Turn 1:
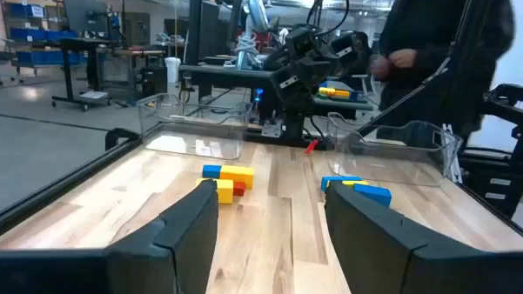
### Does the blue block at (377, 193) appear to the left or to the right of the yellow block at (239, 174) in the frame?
right

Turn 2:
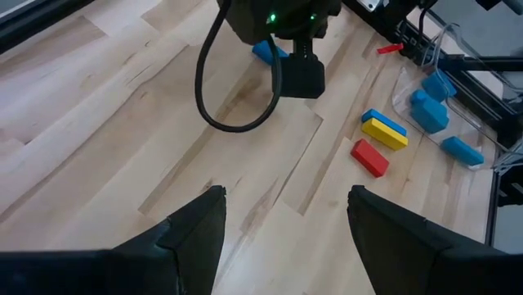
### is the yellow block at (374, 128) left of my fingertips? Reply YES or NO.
NO

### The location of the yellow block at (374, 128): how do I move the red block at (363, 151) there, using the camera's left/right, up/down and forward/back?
1.0 in right / 1.5 in up / 0.7 in forward

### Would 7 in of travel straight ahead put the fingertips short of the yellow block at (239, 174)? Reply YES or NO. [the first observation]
YES

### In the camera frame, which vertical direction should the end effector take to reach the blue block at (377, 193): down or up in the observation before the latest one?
down

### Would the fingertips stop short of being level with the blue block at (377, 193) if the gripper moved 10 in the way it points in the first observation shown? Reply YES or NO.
YES

